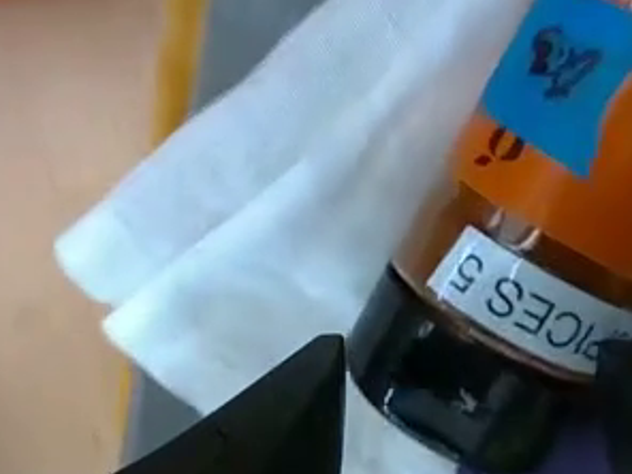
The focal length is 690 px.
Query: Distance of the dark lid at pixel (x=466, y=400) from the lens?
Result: The dark lid at pixel (x=466, y=400) sits about 4.4 in away.
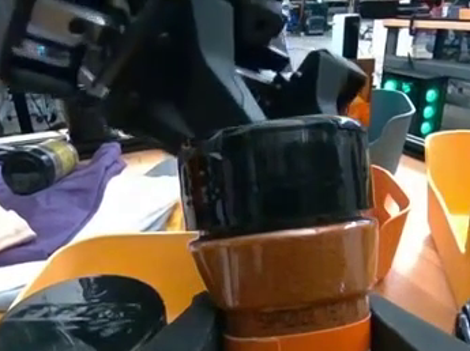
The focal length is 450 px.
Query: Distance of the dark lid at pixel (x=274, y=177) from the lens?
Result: The dark lid at pixel (x=274, y=177) sits about 3.4 in away.
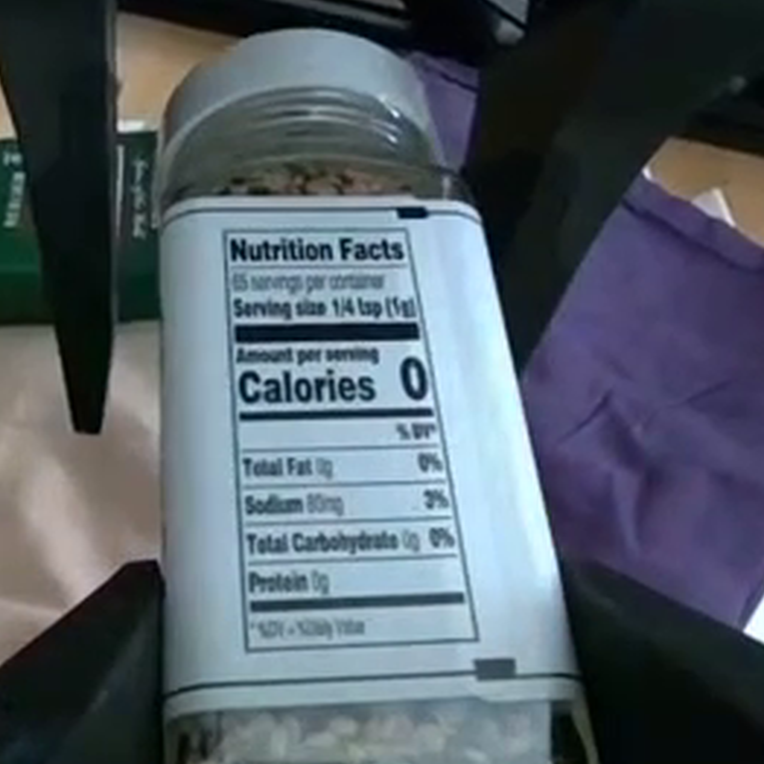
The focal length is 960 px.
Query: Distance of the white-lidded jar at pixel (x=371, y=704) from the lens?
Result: The white-lidded jar at pixel (x=371, y=704) sits about 3.4 in away.
